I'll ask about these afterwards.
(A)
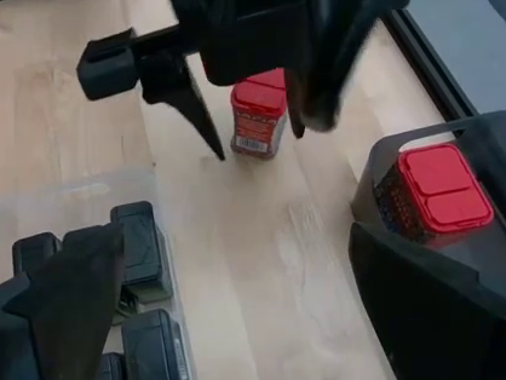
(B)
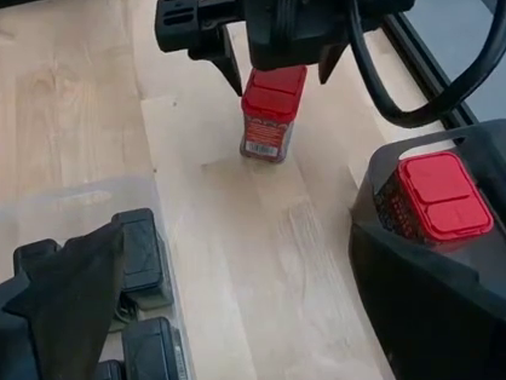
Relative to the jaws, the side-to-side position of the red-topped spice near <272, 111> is 0.05 m to the right.
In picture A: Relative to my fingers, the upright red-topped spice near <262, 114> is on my right.
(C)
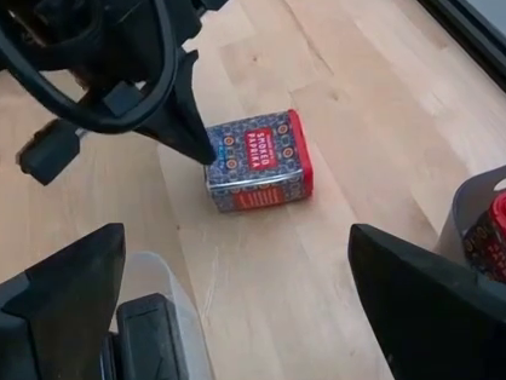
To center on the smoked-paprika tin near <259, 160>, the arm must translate right.
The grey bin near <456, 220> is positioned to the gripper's right.
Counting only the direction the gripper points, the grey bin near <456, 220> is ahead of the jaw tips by 0.10 m.
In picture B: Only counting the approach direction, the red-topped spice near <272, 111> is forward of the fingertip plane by 0.23 m.
